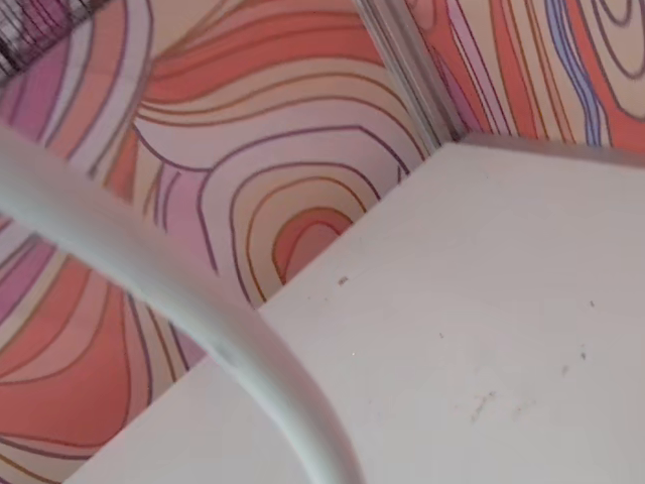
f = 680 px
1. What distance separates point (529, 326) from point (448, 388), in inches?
I get 2.4 inches.
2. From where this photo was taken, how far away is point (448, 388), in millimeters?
It's about 403 millimeters away.
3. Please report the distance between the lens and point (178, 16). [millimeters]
About 636 millimeters from the camera.
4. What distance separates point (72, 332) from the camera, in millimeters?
646 millimeters from the camera.
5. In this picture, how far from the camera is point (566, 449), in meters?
Looks like 0.317 meters.
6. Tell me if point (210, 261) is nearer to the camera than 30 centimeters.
Nope.
